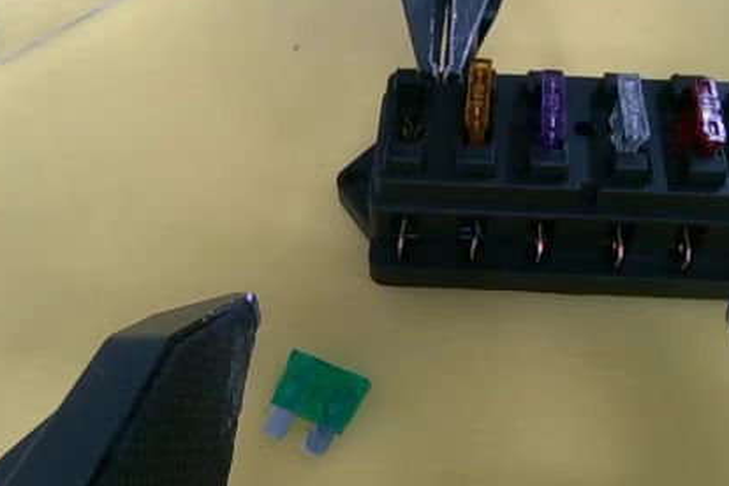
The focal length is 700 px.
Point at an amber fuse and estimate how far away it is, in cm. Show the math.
Location: (479, 99)
Edges: (474, 145), (482, 59)
Span in the image = √((482 − 474)² + (145 − 59)²) = 86 px
Actual span ≈ 1.9 cm
Distance = focal length × actual span / span in the image = 700 × 1.9 / 86 = 15.5 cm
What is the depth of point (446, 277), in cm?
16.8
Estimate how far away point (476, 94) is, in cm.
15.4
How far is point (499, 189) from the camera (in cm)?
15.3
